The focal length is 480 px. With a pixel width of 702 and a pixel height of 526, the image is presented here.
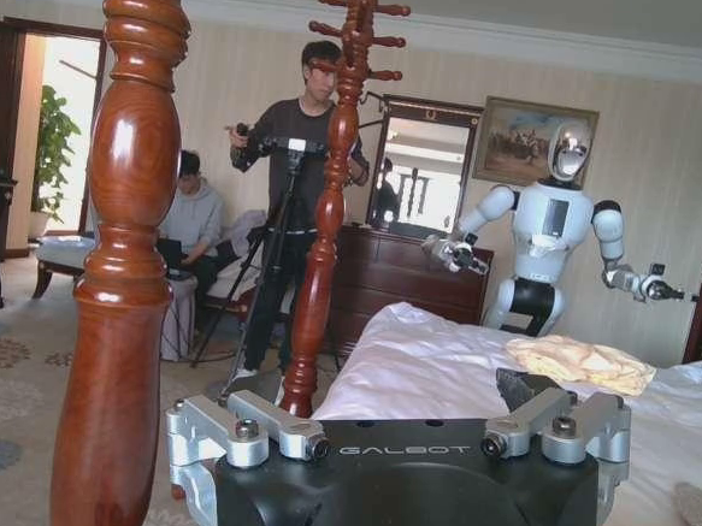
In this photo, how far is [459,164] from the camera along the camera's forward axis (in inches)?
139.41

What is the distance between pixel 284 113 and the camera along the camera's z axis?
2.278m

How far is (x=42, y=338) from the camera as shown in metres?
2.618

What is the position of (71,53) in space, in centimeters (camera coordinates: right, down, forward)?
(-242.9, -182.4, 419.2)

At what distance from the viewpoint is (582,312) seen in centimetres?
351.5

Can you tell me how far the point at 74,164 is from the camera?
203.74 inches

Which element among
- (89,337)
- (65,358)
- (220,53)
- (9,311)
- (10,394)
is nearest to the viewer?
(89,337)

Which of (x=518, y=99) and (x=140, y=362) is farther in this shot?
(x=518, y=99)

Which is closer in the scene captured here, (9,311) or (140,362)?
(140,362)

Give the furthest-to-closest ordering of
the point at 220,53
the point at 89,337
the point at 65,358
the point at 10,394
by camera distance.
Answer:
1. the point at 220,53
2. the point at 65,358
3. the point at 10,394
4. the point at 89,337

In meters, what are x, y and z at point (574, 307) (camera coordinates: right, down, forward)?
(1.699, 0.338, 3.532)

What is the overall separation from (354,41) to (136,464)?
114.6 cm

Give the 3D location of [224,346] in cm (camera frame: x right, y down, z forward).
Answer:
(-80.4, 53.1, 304.0)

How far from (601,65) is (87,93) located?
421.1cm

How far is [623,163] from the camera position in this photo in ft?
11.191

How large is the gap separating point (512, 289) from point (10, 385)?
84.12 inches

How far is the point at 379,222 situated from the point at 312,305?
237.0cm

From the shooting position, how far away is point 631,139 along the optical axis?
3393mm

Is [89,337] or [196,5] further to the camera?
[196,5]

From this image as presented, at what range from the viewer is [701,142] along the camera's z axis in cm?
331.6

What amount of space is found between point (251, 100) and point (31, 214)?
9.534 feet

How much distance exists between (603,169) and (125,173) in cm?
369.5

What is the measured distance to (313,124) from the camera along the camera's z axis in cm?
224.8
